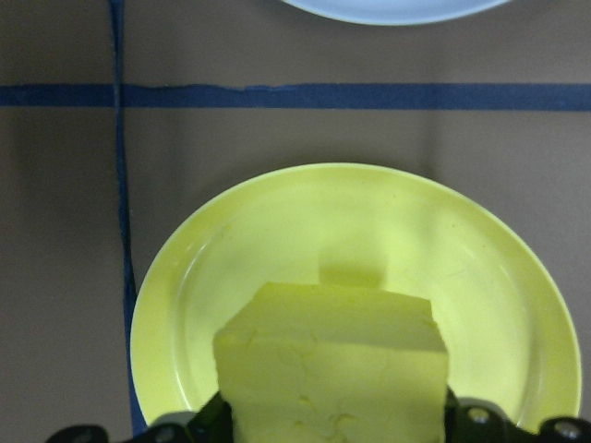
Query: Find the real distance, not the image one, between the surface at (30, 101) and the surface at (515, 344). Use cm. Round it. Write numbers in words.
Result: Twenty-five centimetres.
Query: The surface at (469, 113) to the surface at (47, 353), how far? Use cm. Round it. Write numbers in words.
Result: Twenty-four centimetres.
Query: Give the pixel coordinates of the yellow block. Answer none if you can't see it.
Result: (332, 370)
